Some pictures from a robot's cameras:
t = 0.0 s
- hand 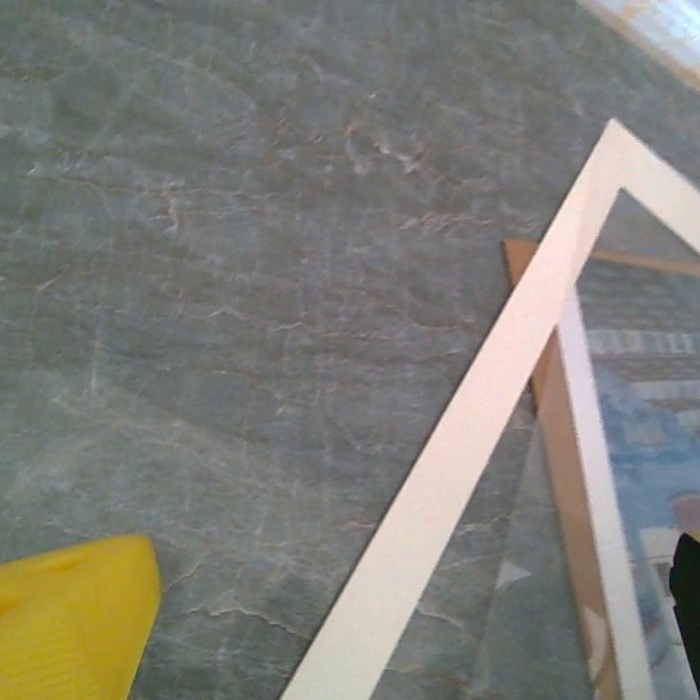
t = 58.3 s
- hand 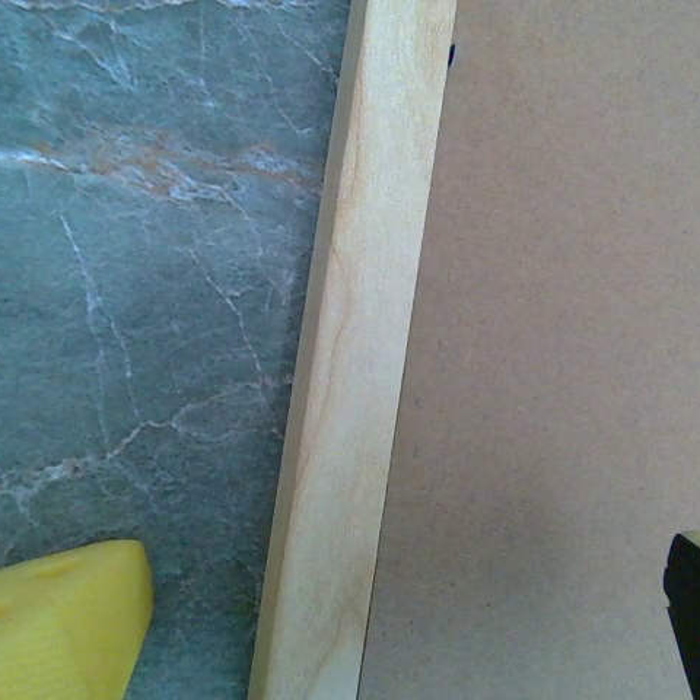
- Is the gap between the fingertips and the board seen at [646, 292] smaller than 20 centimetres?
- yes
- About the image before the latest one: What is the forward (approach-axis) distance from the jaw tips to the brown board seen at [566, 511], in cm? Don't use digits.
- eleven centimetres
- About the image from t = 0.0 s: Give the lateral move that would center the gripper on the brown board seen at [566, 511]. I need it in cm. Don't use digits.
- right: six centimetres
